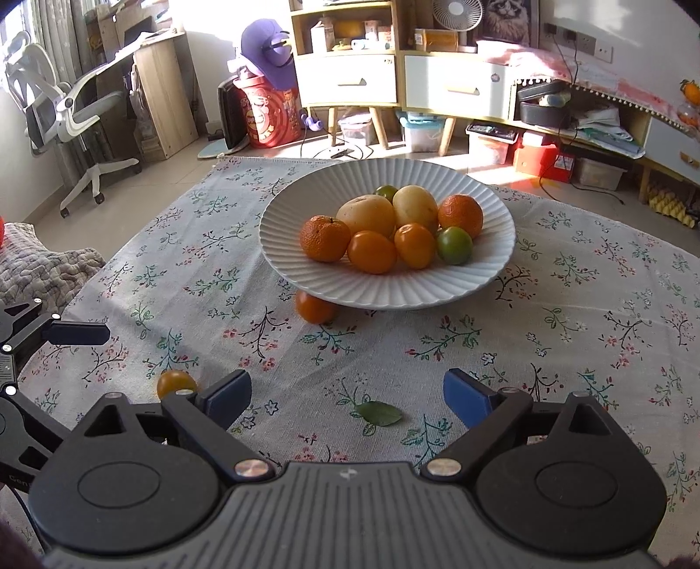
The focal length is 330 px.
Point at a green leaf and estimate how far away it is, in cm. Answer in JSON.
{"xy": [379, 414], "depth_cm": 18.5}
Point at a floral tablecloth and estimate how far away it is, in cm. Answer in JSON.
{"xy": [569, 342], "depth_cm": 20.0}
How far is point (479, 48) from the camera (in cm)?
81.2
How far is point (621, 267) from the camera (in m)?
0.245
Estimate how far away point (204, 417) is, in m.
0.076
